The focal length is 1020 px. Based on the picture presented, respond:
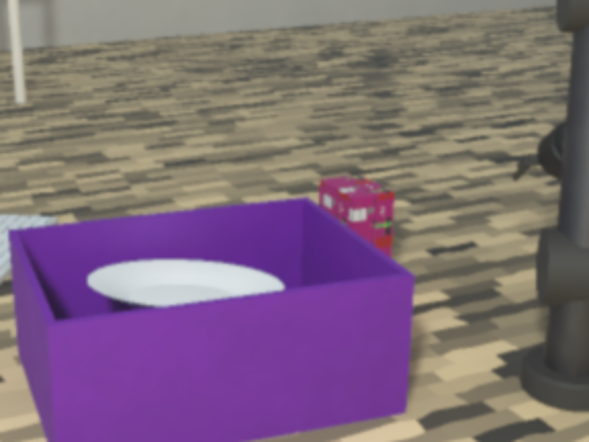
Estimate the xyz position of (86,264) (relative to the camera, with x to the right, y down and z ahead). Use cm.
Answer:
(-26.4, 5.6, 128.6)

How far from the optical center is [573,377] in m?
1.200

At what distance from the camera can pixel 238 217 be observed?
134.8cm

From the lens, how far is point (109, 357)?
3.334ft

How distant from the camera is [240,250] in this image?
1364 millimetres

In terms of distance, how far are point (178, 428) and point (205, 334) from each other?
10.9 centimetres

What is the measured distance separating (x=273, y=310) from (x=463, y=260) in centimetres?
64.3

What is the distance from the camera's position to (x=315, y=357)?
111.0cm

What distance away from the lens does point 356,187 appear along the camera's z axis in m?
1.478

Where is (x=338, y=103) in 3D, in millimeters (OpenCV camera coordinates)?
(114, -310, 2729)

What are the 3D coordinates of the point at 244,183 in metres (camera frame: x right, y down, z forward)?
(-0.100, -0.075, 2.031)

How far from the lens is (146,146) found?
229.1cm

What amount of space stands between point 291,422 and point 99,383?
227 millimetres

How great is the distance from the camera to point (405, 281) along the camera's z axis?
1124 mm

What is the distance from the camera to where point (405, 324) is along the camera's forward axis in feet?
3.745
